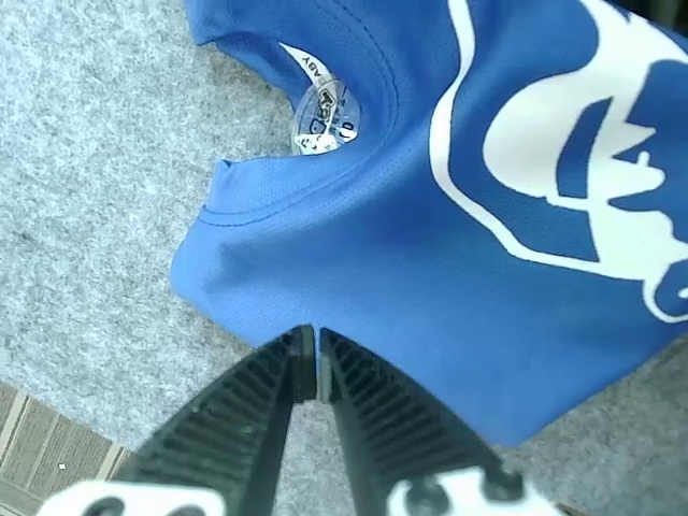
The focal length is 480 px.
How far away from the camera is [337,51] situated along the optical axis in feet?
0.521

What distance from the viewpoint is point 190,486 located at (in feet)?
0.253

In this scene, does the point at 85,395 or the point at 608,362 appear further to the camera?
the point at 85,395

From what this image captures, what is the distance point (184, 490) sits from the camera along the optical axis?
0.075 meters

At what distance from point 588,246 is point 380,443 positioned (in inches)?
3.80

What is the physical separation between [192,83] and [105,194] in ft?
0.206

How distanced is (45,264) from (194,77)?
0.112 m

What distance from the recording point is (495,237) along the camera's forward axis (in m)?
0.155

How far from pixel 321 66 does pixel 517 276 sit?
10.1 cm

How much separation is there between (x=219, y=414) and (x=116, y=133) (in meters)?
0.157

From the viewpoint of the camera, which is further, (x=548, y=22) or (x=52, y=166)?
(x=52, y=166)

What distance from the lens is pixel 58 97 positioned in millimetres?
206

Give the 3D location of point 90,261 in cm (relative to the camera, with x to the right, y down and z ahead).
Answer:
(-11.5, 0.1, 22.3)

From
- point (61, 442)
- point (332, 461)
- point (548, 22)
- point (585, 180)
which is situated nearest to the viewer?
point (548, 22)

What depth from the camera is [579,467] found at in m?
0.218

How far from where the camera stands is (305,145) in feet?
0.578

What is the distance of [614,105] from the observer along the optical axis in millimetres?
124

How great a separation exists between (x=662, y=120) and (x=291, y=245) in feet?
0.365

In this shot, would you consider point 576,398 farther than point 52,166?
No

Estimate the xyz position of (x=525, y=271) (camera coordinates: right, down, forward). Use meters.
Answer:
(0.059, 0.004, 0.157)

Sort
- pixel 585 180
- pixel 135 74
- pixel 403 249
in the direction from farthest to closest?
pixel 135 74 > pixel 403 249 > pixel 585 180

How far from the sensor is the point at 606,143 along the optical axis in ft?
0.433

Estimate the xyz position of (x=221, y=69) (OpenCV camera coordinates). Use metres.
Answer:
(-0.048, -0.077, 0.196)
